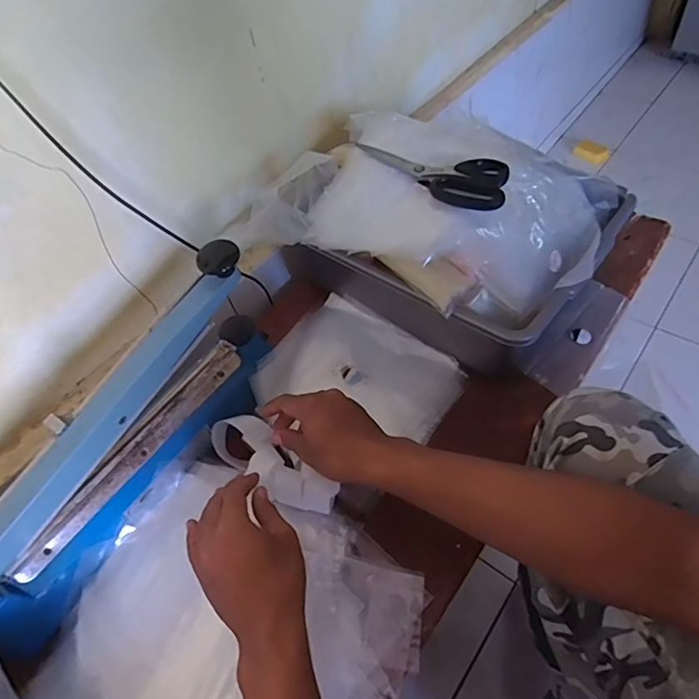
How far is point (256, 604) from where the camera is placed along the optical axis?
37.6 centimetres

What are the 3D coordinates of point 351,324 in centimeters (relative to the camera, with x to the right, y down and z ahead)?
(0.3, -3.4, 68.6)

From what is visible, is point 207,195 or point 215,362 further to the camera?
point 207,195

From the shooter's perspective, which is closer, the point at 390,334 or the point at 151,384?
the point at 151,384

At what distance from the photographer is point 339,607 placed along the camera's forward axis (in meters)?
0.478

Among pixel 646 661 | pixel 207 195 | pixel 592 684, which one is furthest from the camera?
pixel 207 195

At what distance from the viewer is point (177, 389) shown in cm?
57.0

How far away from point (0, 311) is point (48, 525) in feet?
0.758

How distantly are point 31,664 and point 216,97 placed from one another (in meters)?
0.656

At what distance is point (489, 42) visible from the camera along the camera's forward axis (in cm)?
107.0

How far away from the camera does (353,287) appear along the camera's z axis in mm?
711

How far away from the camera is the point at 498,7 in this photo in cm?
104.0

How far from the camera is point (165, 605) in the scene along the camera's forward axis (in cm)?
49.2

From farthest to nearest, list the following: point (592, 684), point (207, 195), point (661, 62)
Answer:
point (661, 62)
point (207, 195)
point (592, 684)

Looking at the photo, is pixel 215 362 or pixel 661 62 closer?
pixel 215 362

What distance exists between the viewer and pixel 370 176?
0.616 metres

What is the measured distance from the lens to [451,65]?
0.984m

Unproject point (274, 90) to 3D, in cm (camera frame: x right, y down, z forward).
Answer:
(-10.3, -35.5, 68.3)

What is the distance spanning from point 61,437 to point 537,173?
1.982 feet

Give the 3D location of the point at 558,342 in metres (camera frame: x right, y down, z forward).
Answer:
(0.271, -0.009, 0.647)

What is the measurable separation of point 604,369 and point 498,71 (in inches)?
27.85

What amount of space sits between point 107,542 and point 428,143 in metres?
0.587

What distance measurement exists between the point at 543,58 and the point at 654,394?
2.679 ft
